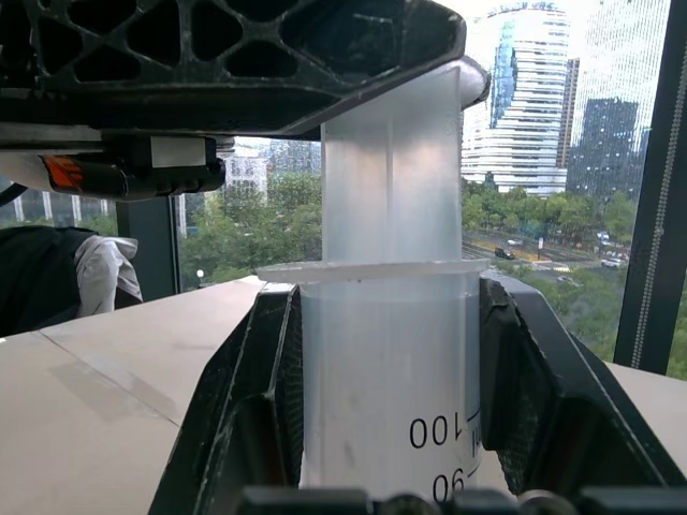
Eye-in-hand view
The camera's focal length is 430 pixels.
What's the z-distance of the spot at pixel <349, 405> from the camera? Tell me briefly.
The spot at pixel <349, 405> sits 3 inches from the camera.
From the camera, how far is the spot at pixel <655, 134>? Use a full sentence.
Seen from the camera, the spot at pixel <655, 134> lies at a depth of 23 inches.
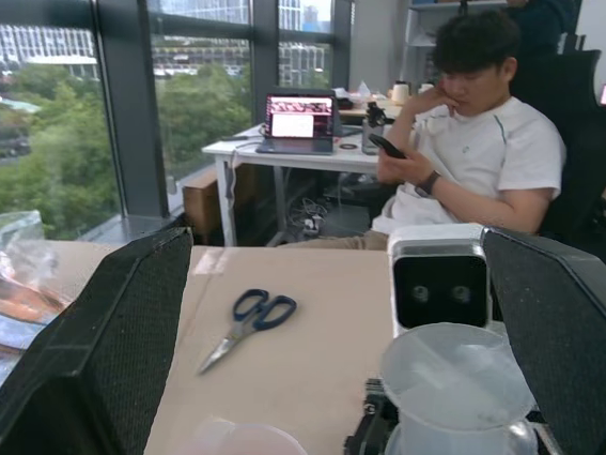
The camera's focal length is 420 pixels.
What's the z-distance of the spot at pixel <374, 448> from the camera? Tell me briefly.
The spot at pixel <374, 448> sits 6 inches from the camera.
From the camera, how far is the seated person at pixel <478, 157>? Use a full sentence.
Seen from the camera, the seated person at pixel <478, 157> lies at a depth of 42 inches.
